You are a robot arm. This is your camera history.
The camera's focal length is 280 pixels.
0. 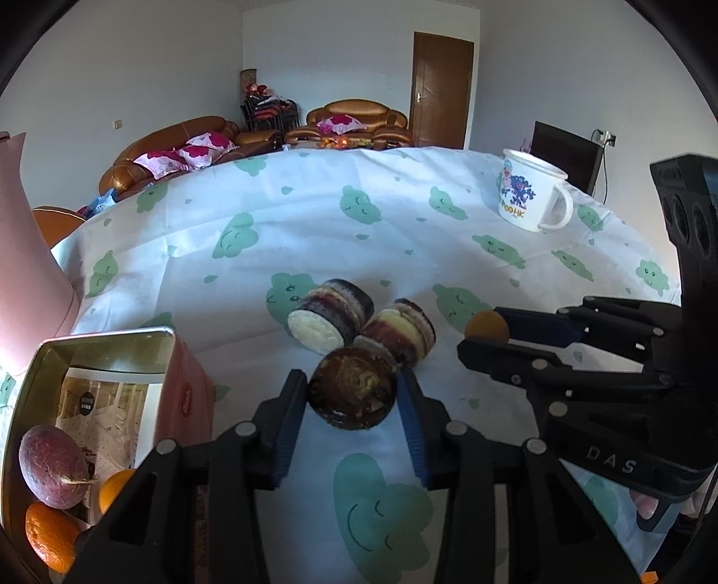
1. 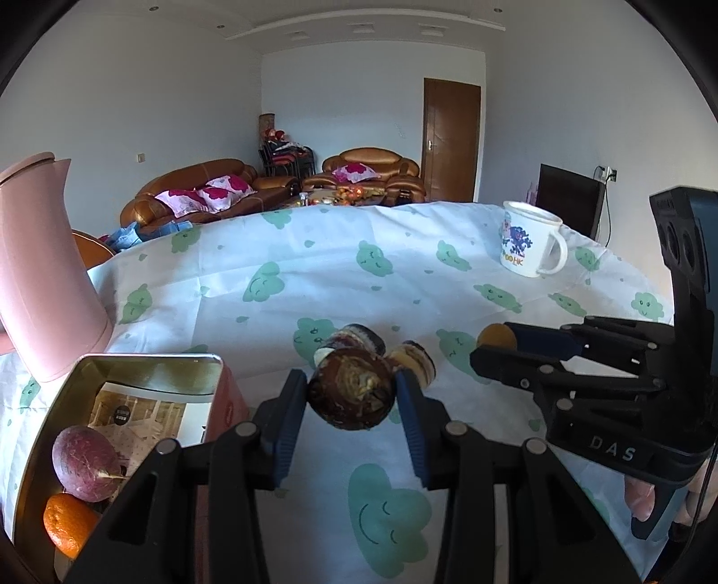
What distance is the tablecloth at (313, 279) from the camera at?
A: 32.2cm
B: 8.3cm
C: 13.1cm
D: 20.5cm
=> A
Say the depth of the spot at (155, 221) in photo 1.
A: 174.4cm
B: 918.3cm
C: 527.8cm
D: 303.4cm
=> A
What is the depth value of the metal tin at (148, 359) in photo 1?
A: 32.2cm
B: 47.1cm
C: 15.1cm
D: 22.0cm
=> C
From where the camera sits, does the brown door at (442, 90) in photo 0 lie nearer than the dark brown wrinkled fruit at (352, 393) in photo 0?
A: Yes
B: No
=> B
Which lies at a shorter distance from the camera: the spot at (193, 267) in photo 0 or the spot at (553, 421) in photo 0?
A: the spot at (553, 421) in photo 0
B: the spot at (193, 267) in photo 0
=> A
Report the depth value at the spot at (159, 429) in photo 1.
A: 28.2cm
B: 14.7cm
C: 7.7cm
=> B
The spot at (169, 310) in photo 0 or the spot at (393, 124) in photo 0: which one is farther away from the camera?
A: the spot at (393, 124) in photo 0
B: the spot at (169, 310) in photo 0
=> A
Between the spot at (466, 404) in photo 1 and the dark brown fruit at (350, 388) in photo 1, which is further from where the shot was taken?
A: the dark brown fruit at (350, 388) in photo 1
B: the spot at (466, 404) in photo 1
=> B
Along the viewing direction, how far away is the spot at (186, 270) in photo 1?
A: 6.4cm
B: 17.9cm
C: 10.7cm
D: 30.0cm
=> D
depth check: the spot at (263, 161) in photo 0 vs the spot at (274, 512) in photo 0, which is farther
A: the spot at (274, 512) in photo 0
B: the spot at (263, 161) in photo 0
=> B
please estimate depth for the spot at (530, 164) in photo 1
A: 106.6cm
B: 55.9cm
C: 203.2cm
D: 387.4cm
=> C
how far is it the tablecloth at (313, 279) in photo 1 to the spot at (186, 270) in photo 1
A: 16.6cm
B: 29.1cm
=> A
